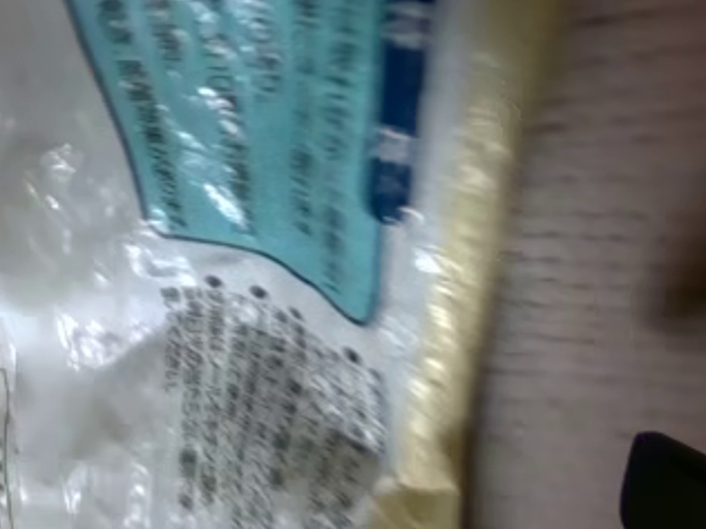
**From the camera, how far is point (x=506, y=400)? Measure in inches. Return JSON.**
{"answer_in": 4.9}

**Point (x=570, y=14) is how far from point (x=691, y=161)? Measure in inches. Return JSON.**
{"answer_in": 0.9}

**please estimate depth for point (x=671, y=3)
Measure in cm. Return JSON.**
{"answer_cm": 8.4}

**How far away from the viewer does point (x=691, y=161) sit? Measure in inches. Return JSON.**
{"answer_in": 3.7}

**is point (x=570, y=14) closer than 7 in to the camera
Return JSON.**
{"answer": true}

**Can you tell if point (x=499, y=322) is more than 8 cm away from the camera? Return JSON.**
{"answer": true}

